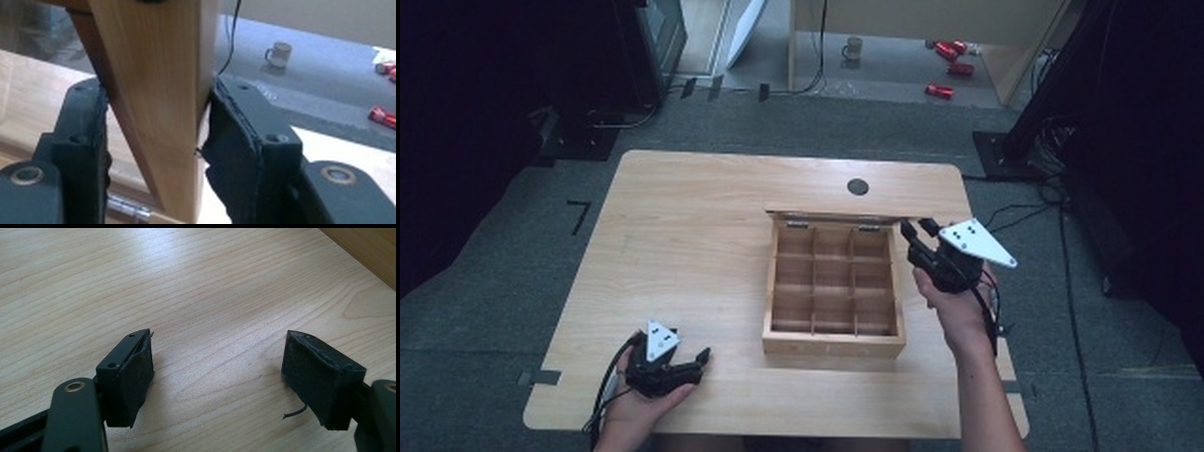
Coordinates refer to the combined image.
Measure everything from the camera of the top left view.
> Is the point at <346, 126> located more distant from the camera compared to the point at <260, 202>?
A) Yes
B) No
A
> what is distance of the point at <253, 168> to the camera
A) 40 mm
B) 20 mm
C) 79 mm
C
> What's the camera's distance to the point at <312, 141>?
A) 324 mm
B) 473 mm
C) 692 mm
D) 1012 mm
B
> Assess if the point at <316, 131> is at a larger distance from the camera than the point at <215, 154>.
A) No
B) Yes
B
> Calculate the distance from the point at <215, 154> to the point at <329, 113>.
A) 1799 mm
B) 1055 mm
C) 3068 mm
A
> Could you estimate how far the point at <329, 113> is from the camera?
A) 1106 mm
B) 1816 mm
B
